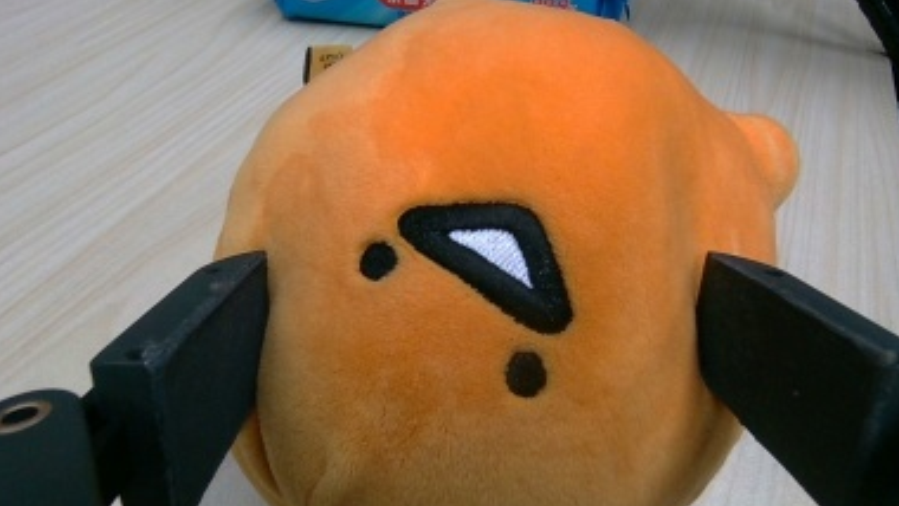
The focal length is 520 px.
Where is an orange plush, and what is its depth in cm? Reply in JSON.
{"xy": [497, 180], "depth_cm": 7.7}
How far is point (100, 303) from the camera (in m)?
0.18
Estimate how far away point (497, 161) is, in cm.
7.8
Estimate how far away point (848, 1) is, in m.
0.35
